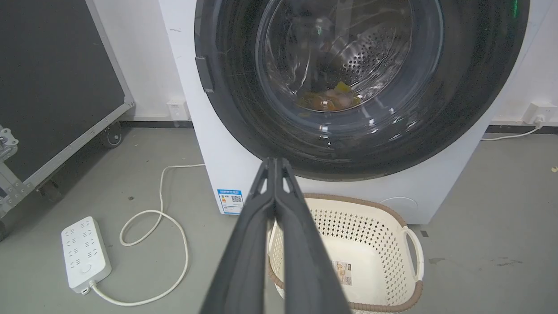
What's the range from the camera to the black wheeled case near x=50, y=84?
28 inches

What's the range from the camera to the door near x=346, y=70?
17 inches

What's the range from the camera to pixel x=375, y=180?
21 inches

